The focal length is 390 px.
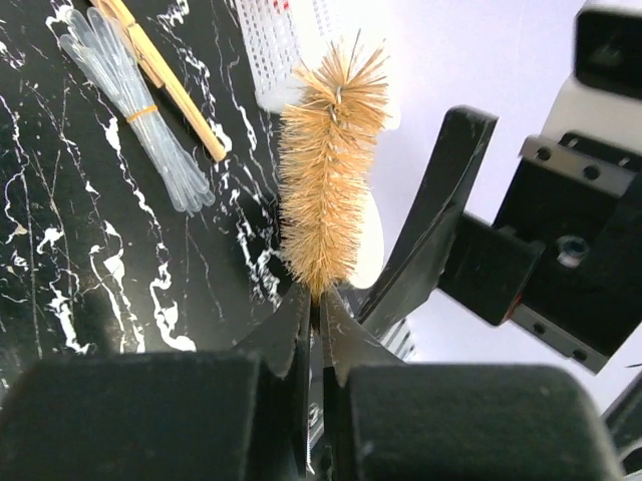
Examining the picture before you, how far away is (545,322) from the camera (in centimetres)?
18.8

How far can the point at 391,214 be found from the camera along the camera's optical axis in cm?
70.9

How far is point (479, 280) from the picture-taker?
197 millimetres

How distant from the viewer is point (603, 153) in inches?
6.17

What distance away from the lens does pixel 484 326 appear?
0.692 metres

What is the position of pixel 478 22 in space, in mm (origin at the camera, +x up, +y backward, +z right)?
(325, -567, 230)

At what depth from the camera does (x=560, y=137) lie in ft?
0.554

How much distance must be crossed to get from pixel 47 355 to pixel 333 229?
0.780 ft

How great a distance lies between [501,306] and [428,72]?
1.728 ft

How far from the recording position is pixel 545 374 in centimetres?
3.4

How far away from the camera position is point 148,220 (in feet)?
1.084

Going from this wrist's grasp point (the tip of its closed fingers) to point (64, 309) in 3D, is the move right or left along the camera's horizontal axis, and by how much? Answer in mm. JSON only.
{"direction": "left", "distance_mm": 173}

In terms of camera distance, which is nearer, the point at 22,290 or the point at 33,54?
the point at 22,290

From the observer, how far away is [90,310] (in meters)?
0.277

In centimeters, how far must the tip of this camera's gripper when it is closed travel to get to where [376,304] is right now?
3.5

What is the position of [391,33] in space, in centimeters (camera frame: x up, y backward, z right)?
(34.0, -62.5, 11.2)

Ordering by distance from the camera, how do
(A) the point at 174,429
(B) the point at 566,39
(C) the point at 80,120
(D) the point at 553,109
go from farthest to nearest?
1. (B) the point at 566,39
2. (C) the point at 80,120
3. (D) the point at 553,109
4. (A) the point at 174,429

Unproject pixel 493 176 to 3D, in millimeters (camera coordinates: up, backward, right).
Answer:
(106, -613, 269)

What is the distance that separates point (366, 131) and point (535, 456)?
88 millimetres

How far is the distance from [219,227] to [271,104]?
18.9 centimetres

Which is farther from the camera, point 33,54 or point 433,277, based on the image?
point 33,54

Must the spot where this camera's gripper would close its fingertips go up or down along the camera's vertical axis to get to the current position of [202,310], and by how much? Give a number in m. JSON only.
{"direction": "down", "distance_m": 0.041}

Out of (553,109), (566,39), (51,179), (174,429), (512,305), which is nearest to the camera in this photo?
(174,429)

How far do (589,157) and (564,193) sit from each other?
0.062ft

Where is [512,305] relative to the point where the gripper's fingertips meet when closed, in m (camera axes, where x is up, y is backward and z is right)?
(-0.011, -0.041, 0.095)

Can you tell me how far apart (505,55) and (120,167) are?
54.0 cm

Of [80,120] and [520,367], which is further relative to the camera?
[80,120]
